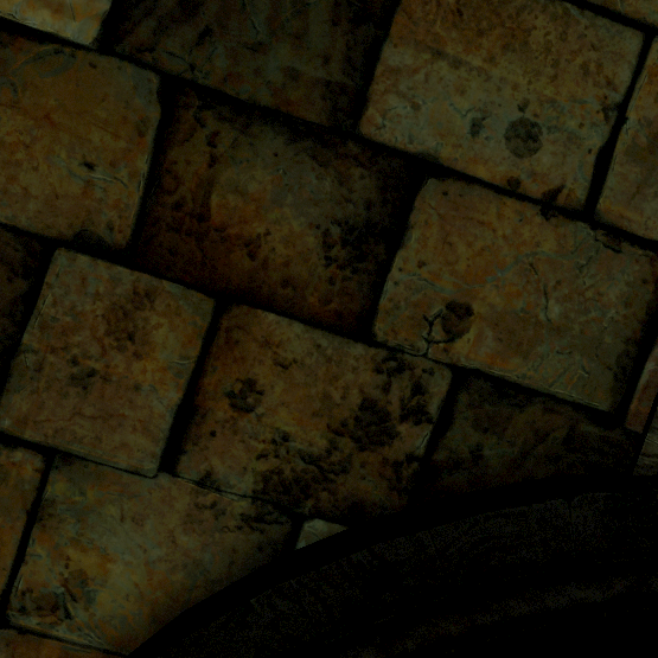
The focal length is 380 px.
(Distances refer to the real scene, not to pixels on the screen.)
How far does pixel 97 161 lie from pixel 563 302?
1711 mm

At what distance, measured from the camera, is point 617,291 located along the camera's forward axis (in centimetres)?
145

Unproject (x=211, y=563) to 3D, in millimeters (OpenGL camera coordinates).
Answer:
(-428, -848, -1382)

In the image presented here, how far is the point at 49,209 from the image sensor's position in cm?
122

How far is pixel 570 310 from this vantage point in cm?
144

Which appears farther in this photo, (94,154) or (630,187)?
(630,187)

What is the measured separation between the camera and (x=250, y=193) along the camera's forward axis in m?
1.28

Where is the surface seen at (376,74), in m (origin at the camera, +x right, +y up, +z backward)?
(0.16, 0.88, -1.29)

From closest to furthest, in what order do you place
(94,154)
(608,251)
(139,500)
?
(94,154) < (139,500) < (608,251)

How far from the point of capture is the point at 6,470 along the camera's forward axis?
4.19 feet

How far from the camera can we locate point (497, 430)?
57.0 inches

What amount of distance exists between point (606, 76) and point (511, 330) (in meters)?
0.96

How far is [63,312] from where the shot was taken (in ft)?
4.10

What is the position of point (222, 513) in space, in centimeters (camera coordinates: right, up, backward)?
(-39, -66, -137)

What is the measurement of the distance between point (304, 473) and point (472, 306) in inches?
33.8

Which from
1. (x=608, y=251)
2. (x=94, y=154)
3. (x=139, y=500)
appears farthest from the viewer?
(x=608, y=251)

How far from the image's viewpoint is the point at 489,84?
1332mm

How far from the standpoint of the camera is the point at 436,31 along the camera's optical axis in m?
1.30

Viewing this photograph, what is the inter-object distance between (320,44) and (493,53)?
0.61 m

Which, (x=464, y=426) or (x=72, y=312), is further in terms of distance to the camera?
(x=464, y=426)

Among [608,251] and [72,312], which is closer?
[72,312]

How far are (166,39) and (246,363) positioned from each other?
44.1 inches

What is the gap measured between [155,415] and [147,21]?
1.33m
